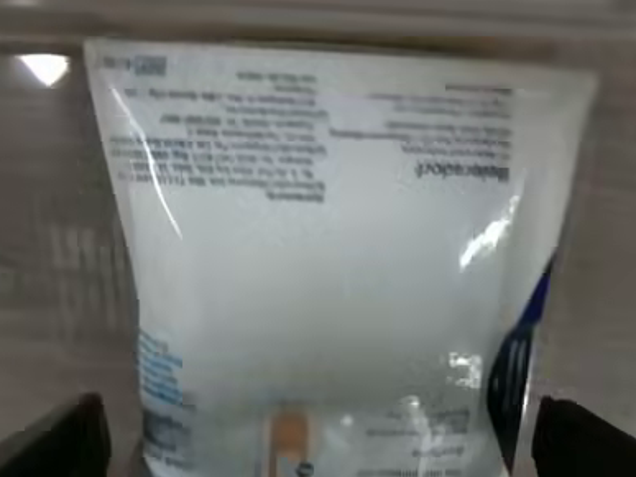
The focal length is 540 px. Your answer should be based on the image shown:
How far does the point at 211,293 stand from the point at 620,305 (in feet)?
0.36

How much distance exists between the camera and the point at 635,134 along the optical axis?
0.12 metres

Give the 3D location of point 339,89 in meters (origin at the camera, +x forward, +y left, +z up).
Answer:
(0.089, -0.004, 0.025)

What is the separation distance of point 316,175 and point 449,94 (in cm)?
2.7

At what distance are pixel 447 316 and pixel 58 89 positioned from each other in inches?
3.90

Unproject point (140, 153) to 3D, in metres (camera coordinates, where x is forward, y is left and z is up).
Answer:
(0.090, 0.030, 0.014)

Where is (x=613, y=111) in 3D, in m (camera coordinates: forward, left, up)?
(0.123, -0.070, 0.030)

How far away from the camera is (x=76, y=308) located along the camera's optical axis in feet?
0.46

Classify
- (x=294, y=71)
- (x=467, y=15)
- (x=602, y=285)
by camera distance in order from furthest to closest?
1. (x=602, y=285)
2. (x=467, y=15)
3. (x=294, y=71)

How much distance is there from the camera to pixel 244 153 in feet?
0.29

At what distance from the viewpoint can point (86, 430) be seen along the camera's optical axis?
8.7 cm

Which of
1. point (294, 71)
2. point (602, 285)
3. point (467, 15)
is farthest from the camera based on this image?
point (602, 285)

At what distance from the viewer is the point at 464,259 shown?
0.09 meters

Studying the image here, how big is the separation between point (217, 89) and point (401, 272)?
1.72 inches

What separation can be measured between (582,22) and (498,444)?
0.09 m

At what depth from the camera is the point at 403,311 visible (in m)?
0.09

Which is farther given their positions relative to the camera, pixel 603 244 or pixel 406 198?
pixel 603 244

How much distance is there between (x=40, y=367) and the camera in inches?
5.77

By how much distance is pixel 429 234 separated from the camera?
9.2 centimetres

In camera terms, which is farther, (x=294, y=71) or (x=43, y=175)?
(x=43, y=175)

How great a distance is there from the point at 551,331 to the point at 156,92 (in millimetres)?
115

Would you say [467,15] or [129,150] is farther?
[467,15]

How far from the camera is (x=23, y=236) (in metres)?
0.13
